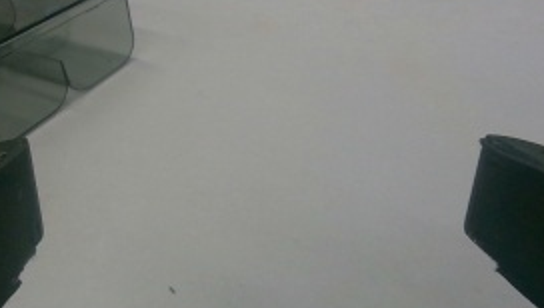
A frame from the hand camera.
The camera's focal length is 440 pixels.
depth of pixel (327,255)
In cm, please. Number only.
16.4
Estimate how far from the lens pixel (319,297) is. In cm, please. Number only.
15.0
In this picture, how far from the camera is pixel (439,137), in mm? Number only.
217
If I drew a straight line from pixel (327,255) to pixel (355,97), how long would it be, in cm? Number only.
11.0
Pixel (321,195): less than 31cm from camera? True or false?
true
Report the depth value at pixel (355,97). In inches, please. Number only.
9.7
